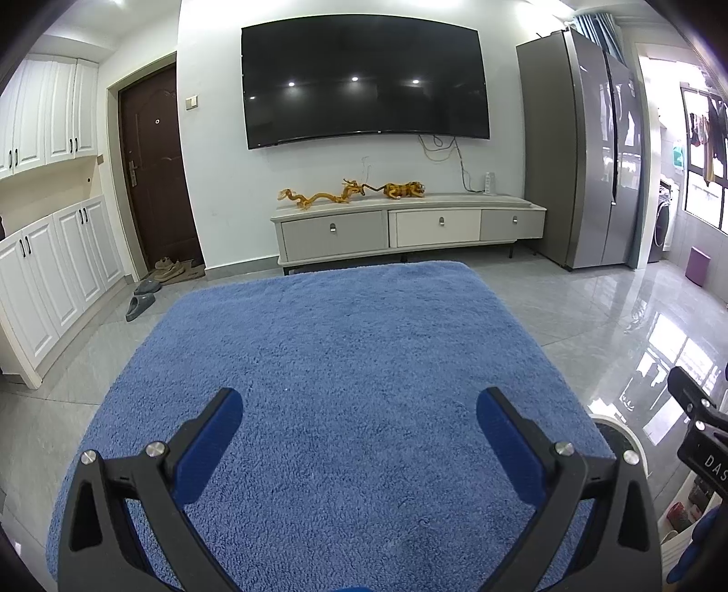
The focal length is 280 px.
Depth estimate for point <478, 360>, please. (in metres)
0.29 m
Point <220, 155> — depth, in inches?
56 in
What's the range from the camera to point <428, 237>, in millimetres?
1596 mm
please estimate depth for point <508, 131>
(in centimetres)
155 cm
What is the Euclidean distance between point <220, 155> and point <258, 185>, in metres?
0.34 m
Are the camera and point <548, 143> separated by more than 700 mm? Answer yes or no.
yes
